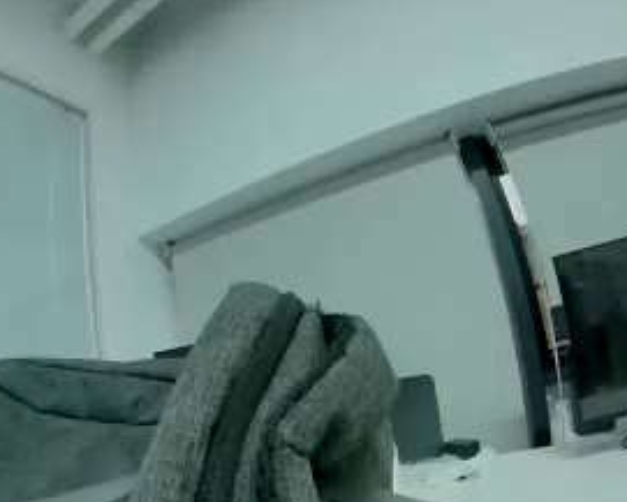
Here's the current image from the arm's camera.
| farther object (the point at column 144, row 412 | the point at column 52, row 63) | point at column 52, row 63 |
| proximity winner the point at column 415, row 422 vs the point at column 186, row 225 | point at column 415, row 422 |
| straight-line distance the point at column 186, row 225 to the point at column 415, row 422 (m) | 1.17 |
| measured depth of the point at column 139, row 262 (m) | 1.42 |
